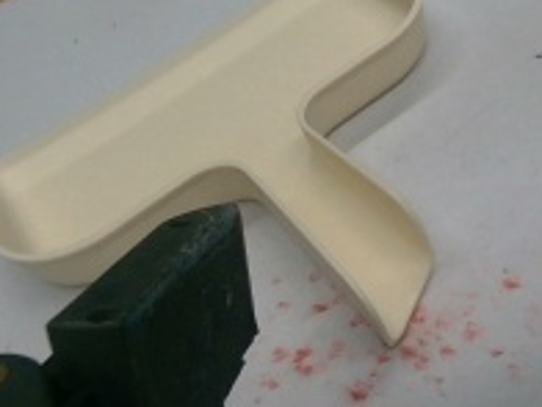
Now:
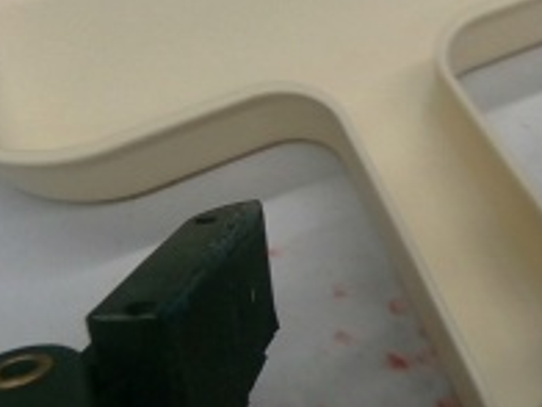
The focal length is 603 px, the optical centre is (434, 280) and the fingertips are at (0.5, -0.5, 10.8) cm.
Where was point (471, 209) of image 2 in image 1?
[351, 208]
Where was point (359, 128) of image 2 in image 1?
[267, 180]
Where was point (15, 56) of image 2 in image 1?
[40, 208]
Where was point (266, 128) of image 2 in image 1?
[206, 197]
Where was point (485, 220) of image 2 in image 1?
[361, 212]
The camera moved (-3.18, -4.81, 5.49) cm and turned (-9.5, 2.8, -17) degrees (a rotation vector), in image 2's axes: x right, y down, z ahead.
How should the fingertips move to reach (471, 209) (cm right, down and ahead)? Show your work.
In image 1: (351, 208)
Lens distortion: small
Without the rotation = (351, 208) rotated by (9.5, -2.8, 17) degrees = (358, 77)
Parallax in y = 77 − 209 = -132 px
Pixels from centre = 77 − 280 = -203 px
Depth = (focal length × move down − pixels from centre × move ahead) / parallax = (603 × (-4.81) − (-203) × 5.49) / (-132) = (-2900.43 − (-1114.47)) / (-132) = -1785.96 / (-132) = 13.5 cm
Right of the camera = (x − centre x) × depth / focal length = (471 − 434) × 13.5 / 603 = 0.8 cm
Down from the camera = (y − centre y) × depth / focal length = (209 − 280) × 13.5 / 603 = -1.6 cm
From the fingertips = (right, down, depth) − fingertips = (0.8, -1.6, 13.5) − (0.5, -0.5, 10.8) = (0.3, -1.1, 2.7) cm
If I closed now, would that point be between the fingertips? no
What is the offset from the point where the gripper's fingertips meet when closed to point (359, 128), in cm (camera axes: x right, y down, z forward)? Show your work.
In image 1: (267, 180)
Lens distortion: small
Without the rotation = (267, 180) rotated by (9.5, -2.8, 17) degrees = (280, 20)
Parallax in y = 20 − 128 = -108 px
Pixels from centre = 20 − 280 = -260 px
Depth = (focal length × move down − pixels from centre × move ahead) / parallax = (603 × (-4.81) − (-260) × 5.49) / (-108) = (-2900.43 − (-1427.4)) / (-108) = -1473.03 / (-108) = 13.6 cm
Right of the camera = (x − centre x) × depth / focal length = (359 − 434) × 13.6 / 603 = -1.7 cm
Down from the camera = (y − centre y) × depth / focal length = (128 − 280) × 13.6 / 603 = -3.4 cm
From the fingertips = (right, down, depth) − fingertips = (-1.7, -3.4, 13.6) − (0.5, -0.5, 10.8) = (-2.2, -2.9, 2.8) cm
If I closed now, would that point be between the fingertips? no
